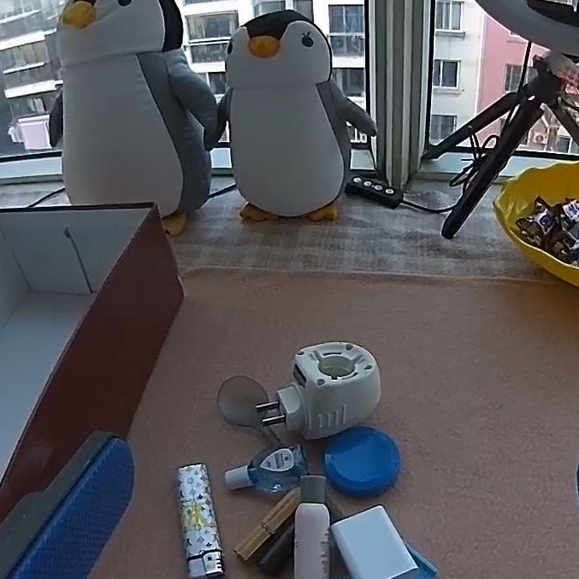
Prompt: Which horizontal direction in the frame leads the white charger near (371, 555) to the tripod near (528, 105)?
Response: right

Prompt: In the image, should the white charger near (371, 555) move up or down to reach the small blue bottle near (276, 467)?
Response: up

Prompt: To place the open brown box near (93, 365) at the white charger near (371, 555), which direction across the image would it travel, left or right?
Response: right

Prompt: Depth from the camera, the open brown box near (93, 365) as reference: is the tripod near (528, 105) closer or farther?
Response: farther

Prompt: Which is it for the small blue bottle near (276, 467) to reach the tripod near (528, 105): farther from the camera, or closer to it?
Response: farther

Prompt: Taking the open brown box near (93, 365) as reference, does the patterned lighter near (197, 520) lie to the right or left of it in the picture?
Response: right

